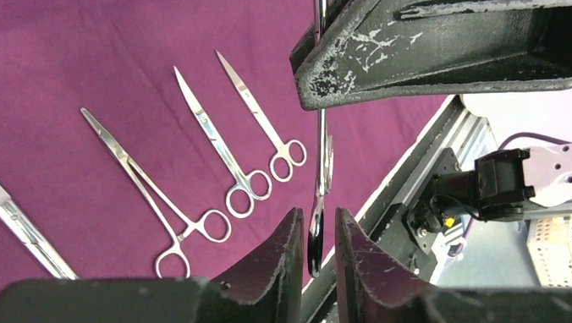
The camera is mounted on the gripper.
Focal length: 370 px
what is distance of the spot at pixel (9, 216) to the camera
Depth: 22.3 centimetres.

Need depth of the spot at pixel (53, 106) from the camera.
24.8 centimetres, roughly.

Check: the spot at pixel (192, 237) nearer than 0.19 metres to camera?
No.

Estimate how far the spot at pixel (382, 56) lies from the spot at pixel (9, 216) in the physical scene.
Somewhere around 23.0 centimetres.

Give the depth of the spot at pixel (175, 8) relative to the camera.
The spot at pixel (175, 8) sits about 31.6 centimetres away.

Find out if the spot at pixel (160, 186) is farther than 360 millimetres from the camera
No.

